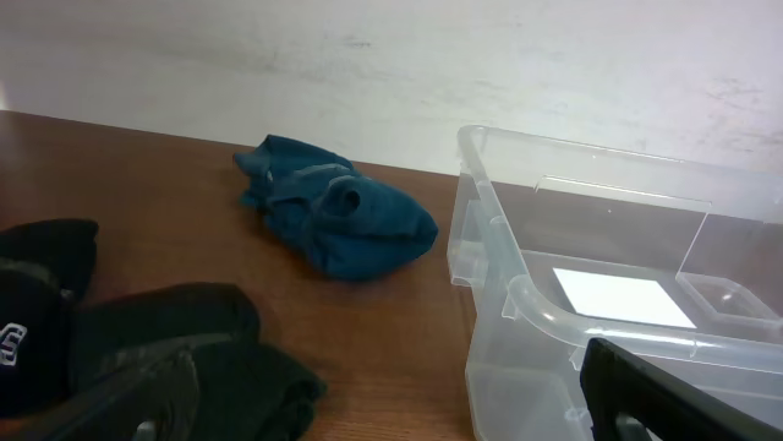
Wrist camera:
**Question:** left or right: which way must the container at 616,244 shift to be centred horizontally in the frame?
**Answer:** Left

**Question:** Is the garment at 344,218 currently left of the gripper? Return a boolean.
**Answer:** True

**Question:** Can you tell me whether moving the gripper 23 in forward would bring its fingertips beyond the container at 616,244? Return a boolean.
**Answer:** True

